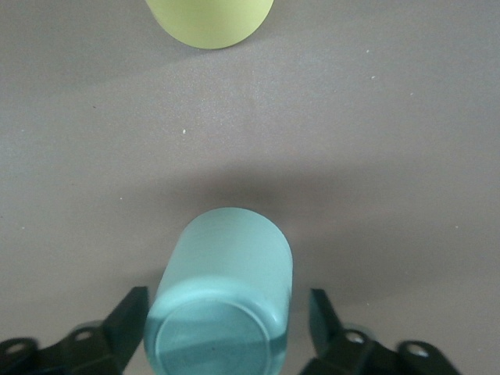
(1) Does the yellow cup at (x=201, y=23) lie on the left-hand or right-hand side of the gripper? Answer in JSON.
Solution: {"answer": "left"}
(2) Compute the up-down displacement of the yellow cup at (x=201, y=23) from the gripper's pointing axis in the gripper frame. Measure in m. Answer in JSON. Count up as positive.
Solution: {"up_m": 0.141}
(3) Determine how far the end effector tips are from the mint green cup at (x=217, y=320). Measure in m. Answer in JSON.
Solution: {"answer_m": 0.055}
